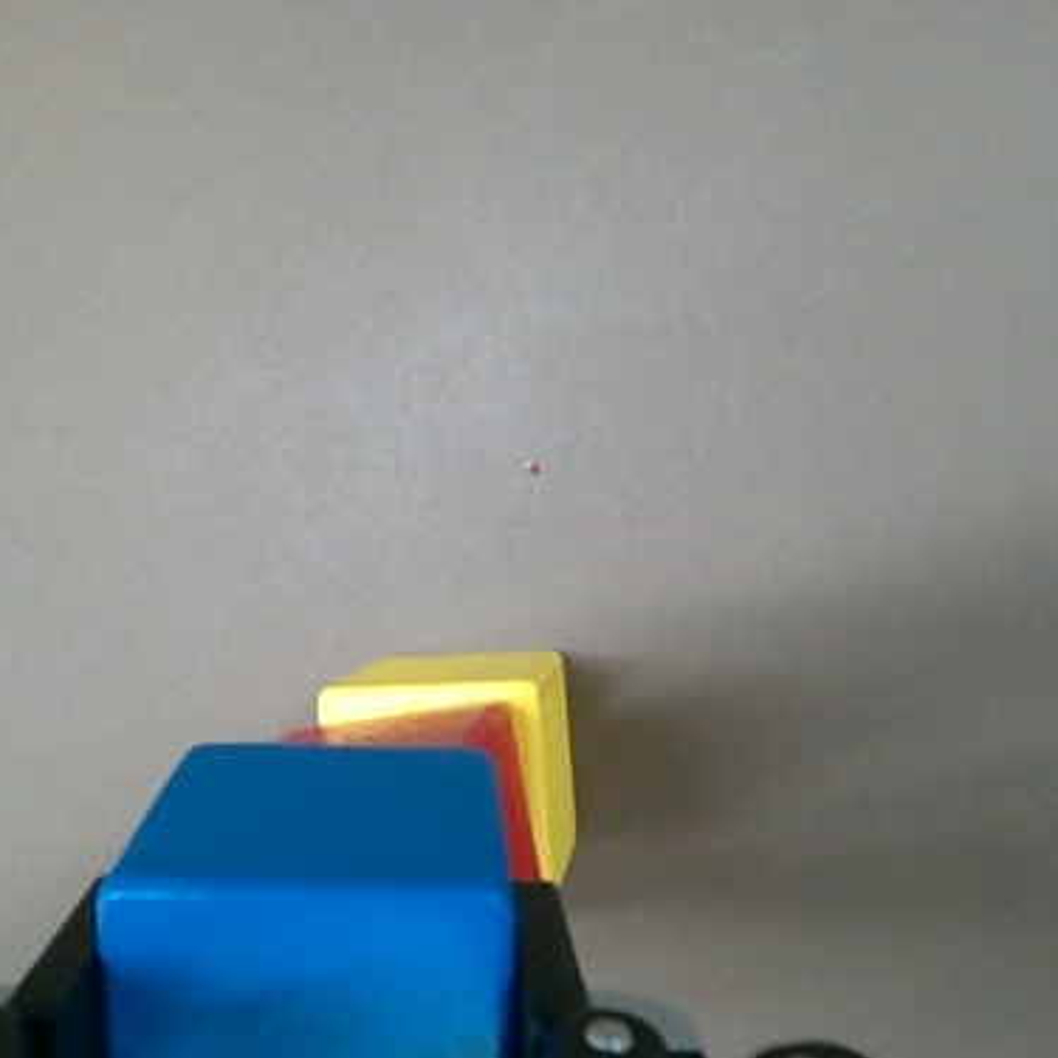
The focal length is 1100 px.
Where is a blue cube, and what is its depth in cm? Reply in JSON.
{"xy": [303, 918], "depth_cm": 13.3}
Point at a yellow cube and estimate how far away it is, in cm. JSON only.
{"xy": [399, 686], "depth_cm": 23.6}
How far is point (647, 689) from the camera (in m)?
0.270
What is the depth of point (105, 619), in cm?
30.8
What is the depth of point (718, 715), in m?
0.266
